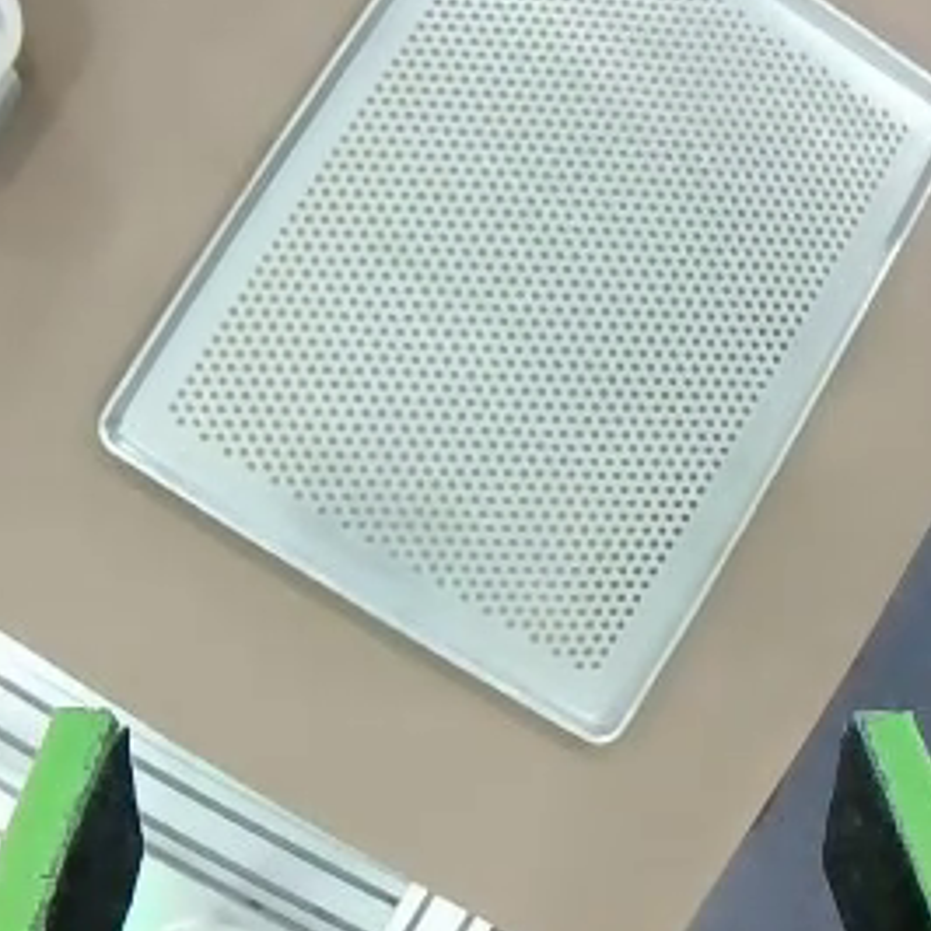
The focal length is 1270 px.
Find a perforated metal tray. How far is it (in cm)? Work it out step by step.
Location: (547, 260)
Edge pixels: (291, 116), (801, 429)
Size in pixels = √((801 - 291)² + (429 - 116)²) = 598 px
Real size ≈ 31.0 cm
Depth = focal length × real size / size in pixels = 1270 × 31.0 / 598 = 65.8 cm
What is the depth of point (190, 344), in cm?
62.5
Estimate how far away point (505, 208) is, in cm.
64.6
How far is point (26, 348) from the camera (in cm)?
61.8
